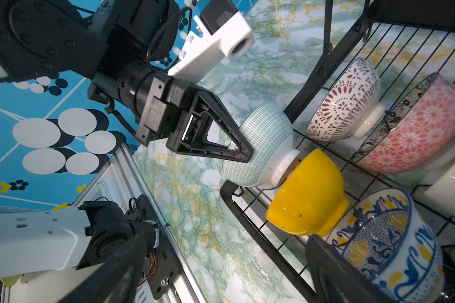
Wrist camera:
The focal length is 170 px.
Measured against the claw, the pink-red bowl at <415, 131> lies right.
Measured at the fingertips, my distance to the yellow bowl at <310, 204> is 5.1 inches.
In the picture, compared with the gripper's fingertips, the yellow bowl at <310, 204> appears higher.
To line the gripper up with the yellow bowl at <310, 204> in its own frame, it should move 3.7 inches right and 1.7 inches down.
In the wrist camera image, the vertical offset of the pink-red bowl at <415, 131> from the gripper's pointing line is 1.1 inches up.
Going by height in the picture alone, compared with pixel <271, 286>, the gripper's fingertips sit higher.
